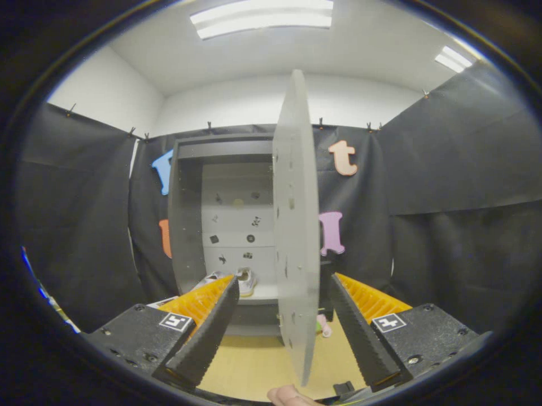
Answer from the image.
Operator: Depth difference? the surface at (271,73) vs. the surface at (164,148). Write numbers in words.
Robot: Nineteen inches
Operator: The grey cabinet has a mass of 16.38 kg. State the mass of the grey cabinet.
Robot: 16.38 kg
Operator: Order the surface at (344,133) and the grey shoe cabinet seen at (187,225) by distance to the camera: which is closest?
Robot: The grey shoe cabinet seen at (187,225)
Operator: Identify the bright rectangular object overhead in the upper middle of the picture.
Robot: It is a ceiling light.
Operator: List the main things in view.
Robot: Open cabinet, gripper jaws, colourful letters, black curtains, ceiling lights, fingertips
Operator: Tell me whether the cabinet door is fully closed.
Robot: No, the cabinet door is standing open.
